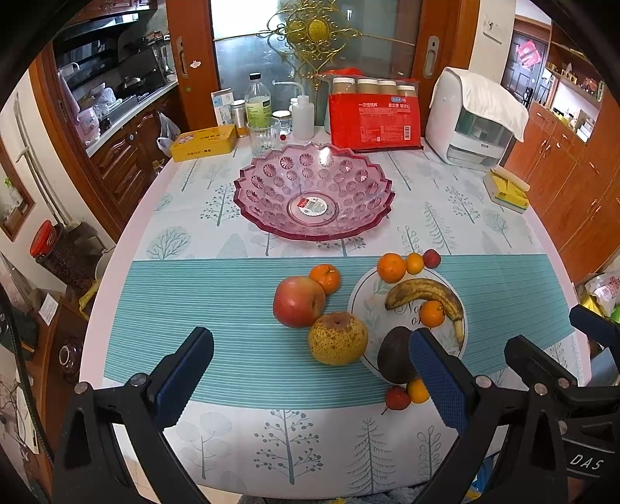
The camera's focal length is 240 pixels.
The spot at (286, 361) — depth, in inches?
about 11.6 inches

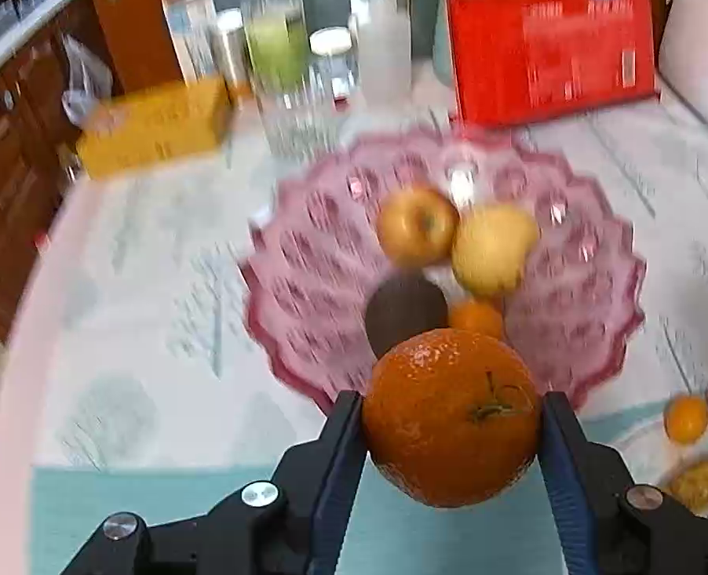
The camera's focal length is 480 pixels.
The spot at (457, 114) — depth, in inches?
about 20.3 inches

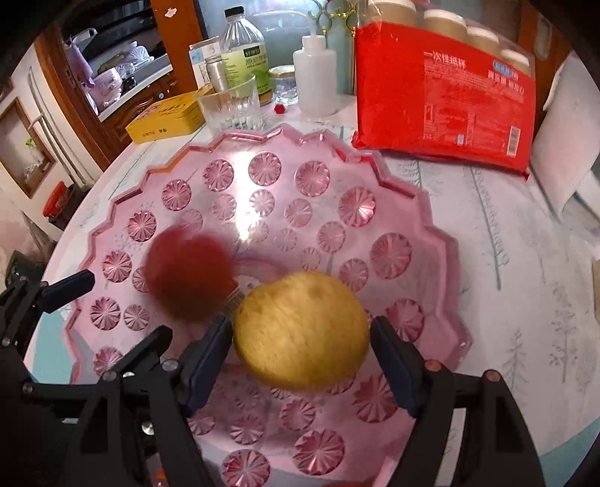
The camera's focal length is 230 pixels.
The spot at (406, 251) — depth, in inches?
about 5.0 inches

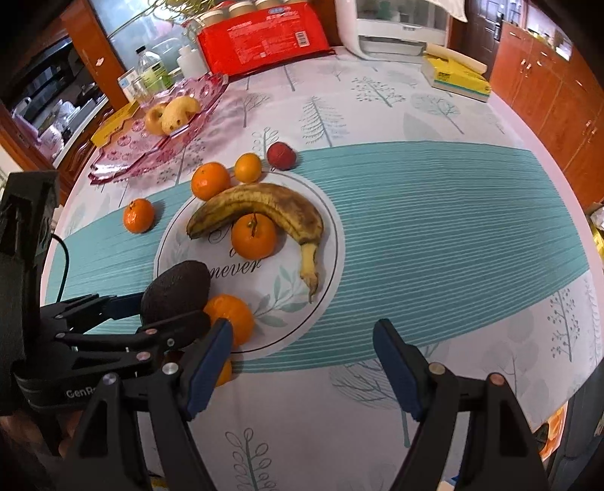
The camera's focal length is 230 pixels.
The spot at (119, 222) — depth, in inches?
about 10.4 inches

